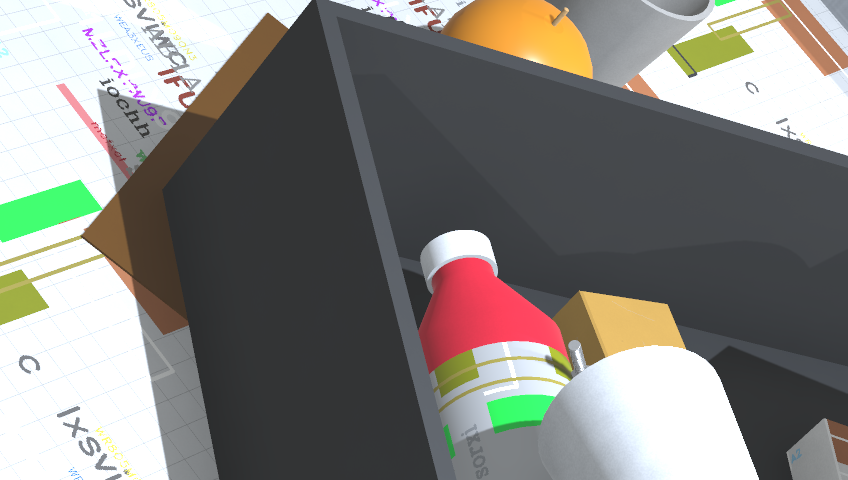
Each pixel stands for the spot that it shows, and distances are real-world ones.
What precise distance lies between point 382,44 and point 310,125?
5.5 centimetres

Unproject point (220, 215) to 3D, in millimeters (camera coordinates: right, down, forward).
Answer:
(-79, -10, 1091)

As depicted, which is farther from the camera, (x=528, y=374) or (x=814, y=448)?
(x=814, y=448)

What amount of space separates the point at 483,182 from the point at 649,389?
188 mm

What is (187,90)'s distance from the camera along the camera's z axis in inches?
46.74

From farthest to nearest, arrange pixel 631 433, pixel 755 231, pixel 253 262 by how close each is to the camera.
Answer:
1. pixel 755 231
2. pixel 253 262
3. pixel 631 433

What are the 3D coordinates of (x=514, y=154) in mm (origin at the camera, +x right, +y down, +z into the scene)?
(37, -35, 1152)

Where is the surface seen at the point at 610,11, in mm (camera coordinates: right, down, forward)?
(85, -105, 1282)

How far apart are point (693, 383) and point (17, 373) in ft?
0.81

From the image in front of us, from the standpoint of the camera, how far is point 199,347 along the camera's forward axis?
1.08 metres

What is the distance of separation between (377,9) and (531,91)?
0.650 ft

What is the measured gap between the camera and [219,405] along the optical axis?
3.481 ft

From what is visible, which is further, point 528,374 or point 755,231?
point 755,231

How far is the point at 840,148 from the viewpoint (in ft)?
4.80

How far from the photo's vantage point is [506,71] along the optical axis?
111.1 centimetres

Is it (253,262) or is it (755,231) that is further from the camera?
(755,231)

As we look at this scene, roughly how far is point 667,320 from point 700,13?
0.590 ft

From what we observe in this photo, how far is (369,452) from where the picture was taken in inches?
38.12

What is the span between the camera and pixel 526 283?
1.22 meters

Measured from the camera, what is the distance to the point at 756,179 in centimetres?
120.0

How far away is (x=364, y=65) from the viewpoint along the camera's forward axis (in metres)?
1.09

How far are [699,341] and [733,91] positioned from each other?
0.21m

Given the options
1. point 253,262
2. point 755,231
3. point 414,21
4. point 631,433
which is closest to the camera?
point 631,433
